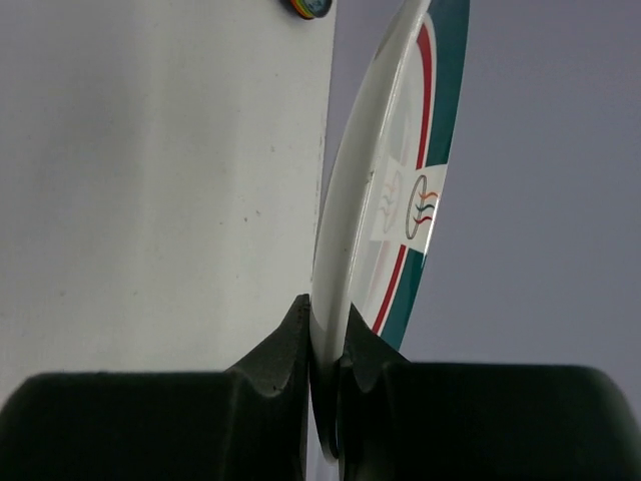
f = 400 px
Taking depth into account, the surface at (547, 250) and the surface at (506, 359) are 16 centimeters apart.
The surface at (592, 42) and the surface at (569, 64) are 4 centimeters apart.
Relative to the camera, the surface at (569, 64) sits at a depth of 54 centimeters.
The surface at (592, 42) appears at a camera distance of 53 centimeters.
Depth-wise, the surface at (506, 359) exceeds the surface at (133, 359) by 21 centimeters.
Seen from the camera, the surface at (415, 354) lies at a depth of 61 centimeters.
